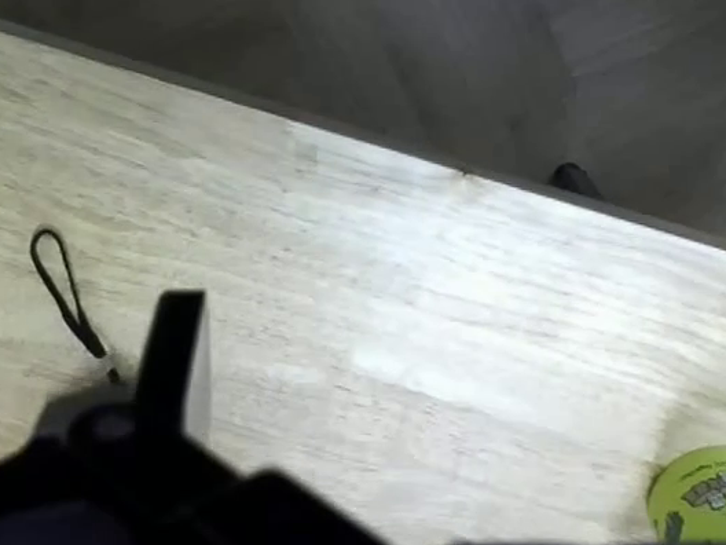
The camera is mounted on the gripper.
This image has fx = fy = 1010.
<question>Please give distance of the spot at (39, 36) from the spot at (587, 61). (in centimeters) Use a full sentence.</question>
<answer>distance from the spot at (39, 36) to the spot at (587, 61) is roughly 82.7cm</answer>
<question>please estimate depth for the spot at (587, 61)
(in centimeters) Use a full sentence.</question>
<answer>The distance between the lens and the spot at (587, 61) is 122.6cm.</answer>
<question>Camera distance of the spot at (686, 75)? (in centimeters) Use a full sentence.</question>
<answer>From the viewpoint of this photo, the spot at (686, 75) is 122.9cm away.</answer>
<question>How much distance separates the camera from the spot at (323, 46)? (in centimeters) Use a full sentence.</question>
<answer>Seen from the camera, the spot at (323, 46) lies at a depth of 122.8cm.</answer>
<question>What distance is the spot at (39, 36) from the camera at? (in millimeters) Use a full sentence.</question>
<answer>The spot at (39, 36) has a depth from the camera of 545mm.</answer>
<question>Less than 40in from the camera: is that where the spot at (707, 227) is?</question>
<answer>No</answer>
